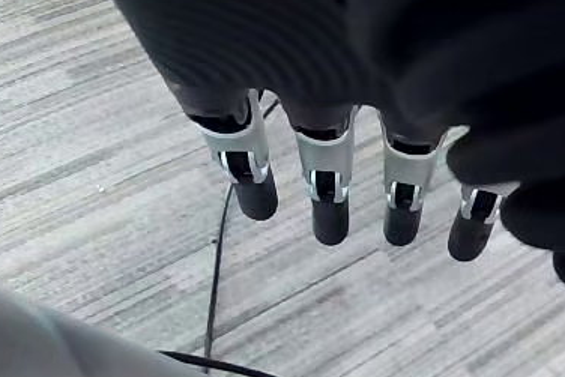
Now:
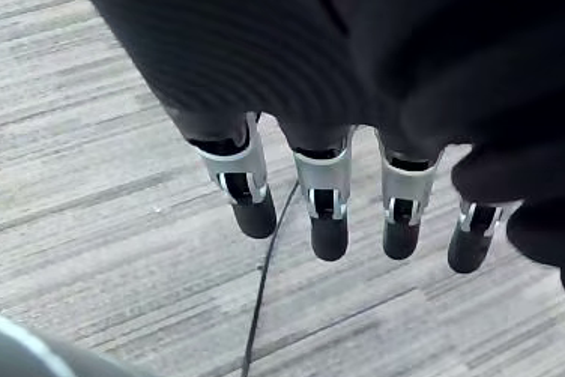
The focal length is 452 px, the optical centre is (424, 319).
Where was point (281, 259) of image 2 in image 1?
[236, 230]
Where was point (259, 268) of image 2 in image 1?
[213, 241]
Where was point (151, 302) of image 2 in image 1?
[103, 286]
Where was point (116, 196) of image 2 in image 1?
[56, 178]
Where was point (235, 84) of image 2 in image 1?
moved
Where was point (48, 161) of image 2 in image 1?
out of view
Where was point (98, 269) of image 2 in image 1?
[44, 256]
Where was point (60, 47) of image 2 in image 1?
out of view
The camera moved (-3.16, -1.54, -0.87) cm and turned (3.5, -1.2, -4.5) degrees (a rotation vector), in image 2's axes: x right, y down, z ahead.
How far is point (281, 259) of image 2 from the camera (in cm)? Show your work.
In image 1: (236, 230)
Lens distortion: small
With the camera's turn undone = (236, 230) rotated by (-3.5, 1.2, 4.5) degrees = (255, 245)
Parallax in x = 255 - 281 = -26 px
Pixels from centre = 255 - 424 = -169 px
Depth = (focal length × move right - pixels from centre × move ahead) / parallax = (452 × (-3.16) - (-169) × (-0.87)) / (-26) = (-1428.32 - 147.03) / (-26) = -1575.35 / (-26) = 60.6 cm
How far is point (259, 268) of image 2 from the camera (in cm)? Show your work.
In image 1: (213, 241)
Lens distortion: small
With the camera's turn undone = (213, 241) rotated by (-3.5, 1.2, 4.5) degrees = (232, 254)
Parallax in x = 232 - 259 = -27 px
Pixels from centre = 232 - 424 = -192 px
Depth = (focal length × move right - pixels from centre × move ahead) / parallax = (452 × (-3.16) - (-192) × (-0.87)) / (-27) = (-1428.32 - 167.04) / (-27) = -1595.36 / (-27) = 59.1 cm
